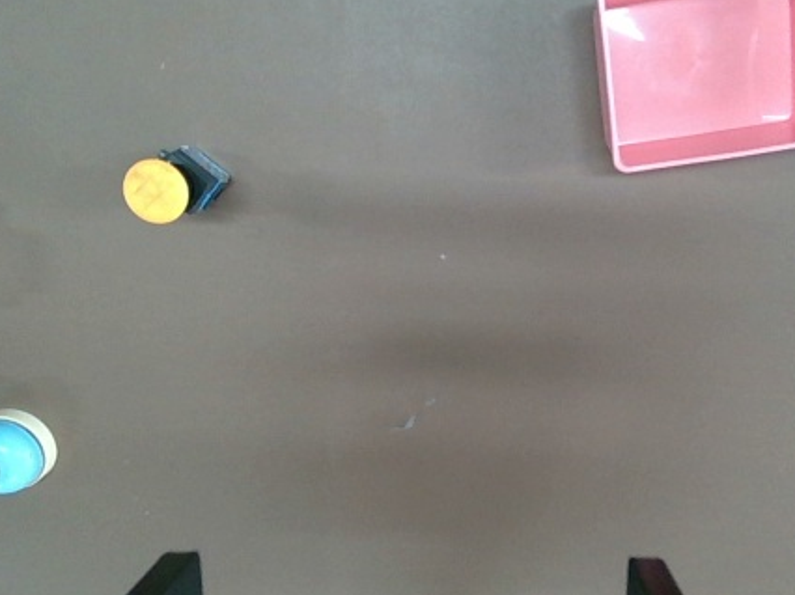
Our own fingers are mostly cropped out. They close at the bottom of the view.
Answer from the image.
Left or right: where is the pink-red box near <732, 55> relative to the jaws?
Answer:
Right, judging by the image.
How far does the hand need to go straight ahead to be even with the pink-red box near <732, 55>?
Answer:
33.9 centimeters more.
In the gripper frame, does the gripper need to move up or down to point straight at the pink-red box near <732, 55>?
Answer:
You'd move up.
